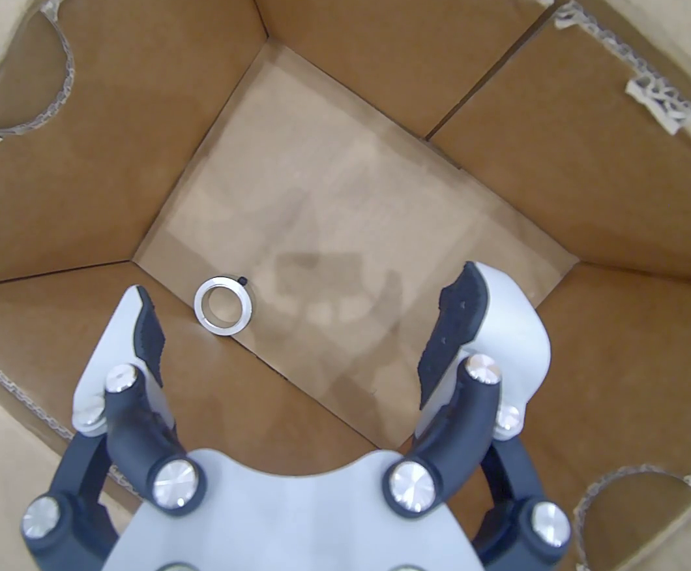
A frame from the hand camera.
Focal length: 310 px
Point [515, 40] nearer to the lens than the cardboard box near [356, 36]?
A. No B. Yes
B. Yes
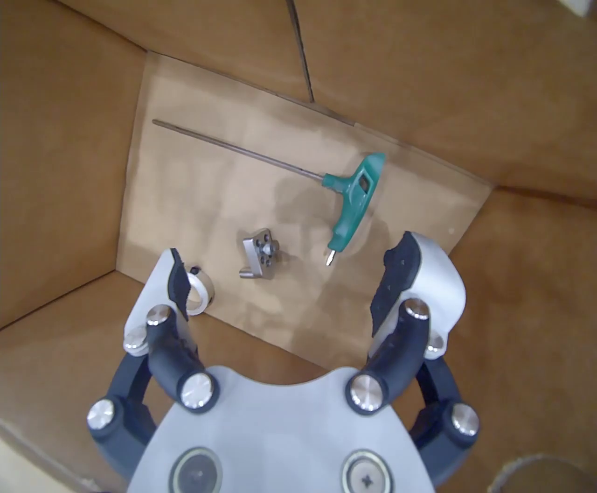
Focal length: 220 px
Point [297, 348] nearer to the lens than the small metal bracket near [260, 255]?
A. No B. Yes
A. No
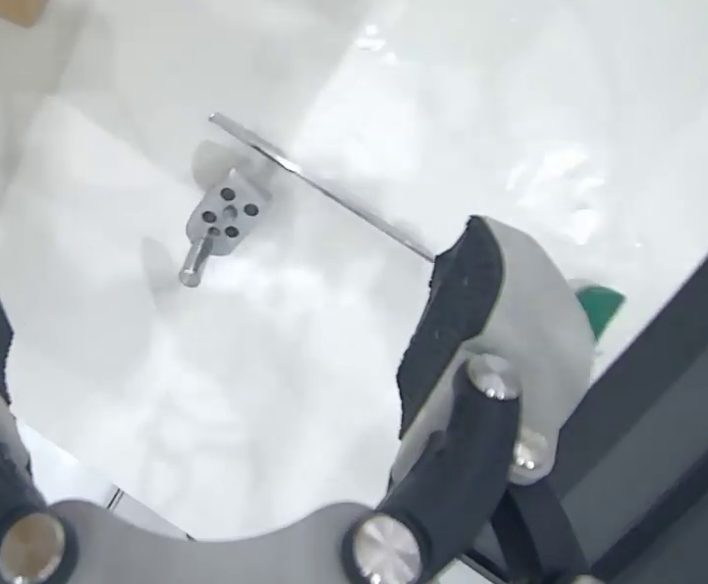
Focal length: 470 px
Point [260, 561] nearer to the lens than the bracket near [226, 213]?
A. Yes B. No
A. Yes
